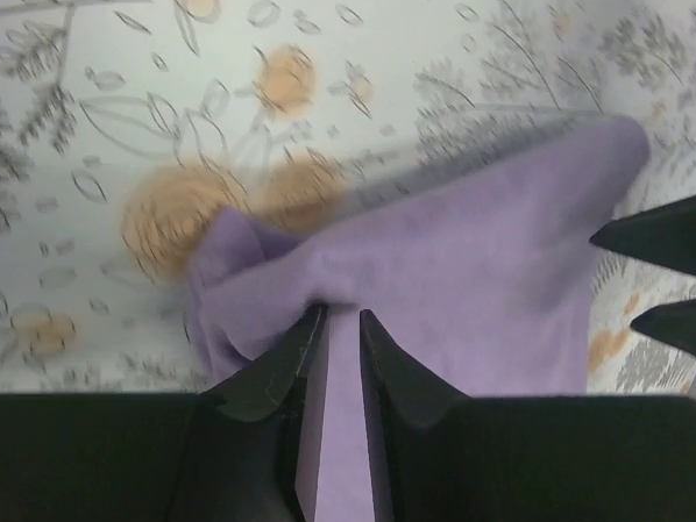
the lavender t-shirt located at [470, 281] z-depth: 20.8 cm
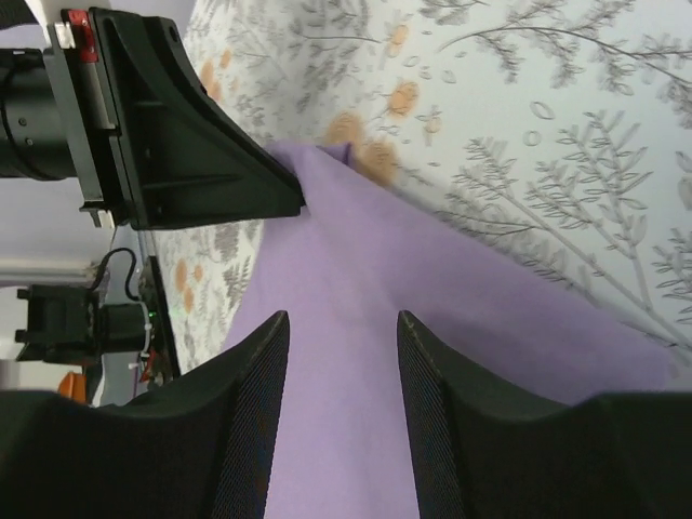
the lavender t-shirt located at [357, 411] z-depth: 21.4 cm
